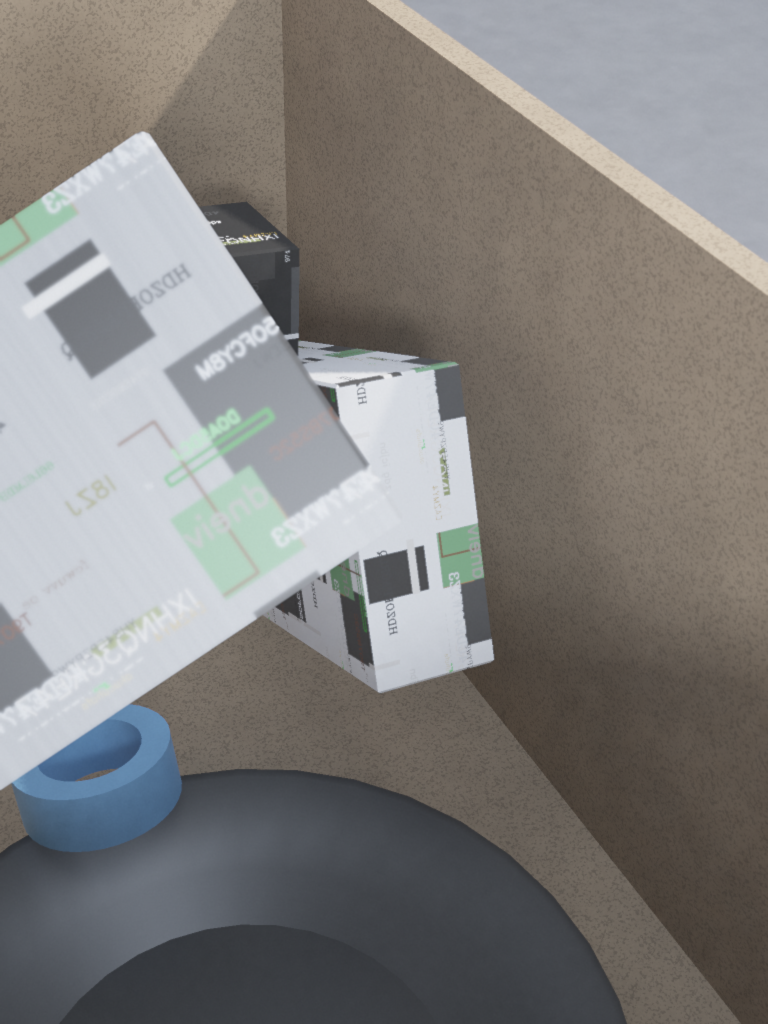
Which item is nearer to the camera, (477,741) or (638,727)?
(638,727)

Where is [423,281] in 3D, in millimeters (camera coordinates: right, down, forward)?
(12, -73, 454)

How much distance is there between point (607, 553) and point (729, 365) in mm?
88

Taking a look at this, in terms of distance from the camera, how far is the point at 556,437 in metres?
0.409

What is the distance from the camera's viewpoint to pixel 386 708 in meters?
0.506

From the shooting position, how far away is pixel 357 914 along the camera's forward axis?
0.434m

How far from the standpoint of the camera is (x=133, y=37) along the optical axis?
466 millimetres

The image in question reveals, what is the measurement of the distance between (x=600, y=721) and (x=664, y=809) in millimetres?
33

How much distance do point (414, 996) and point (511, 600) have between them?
4.98 inches

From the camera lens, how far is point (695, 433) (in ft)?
1.147

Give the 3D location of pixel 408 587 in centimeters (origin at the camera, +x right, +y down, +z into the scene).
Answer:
(0.7, 2.0, 38.8)

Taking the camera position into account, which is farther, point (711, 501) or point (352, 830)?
point (352, 830)

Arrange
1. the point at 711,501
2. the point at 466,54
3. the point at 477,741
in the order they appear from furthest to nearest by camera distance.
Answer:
the point at 477,741 > the point at 466,54 > the point at 711,501

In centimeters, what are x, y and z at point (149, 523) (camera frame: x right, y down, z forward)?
(-3.4, 0.2, 20.8)

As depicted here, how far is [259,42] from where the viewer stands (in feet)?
1.604

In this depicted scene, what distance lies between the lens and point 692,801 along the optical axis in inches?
15.90

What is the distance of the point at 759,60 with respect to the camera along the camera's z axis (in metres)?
2.538

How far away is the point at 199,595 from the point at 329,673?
311mm

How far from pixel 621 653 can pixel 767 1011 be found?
0.107 metres

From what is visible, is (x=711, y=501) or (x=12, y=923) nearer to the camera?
(x=711, y=501)

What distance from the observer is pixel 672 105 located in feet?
7.850

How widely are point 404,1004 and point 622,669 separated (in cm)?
11.5

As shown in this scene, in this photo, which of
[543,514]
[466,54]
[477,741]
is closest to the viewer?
[466,54]
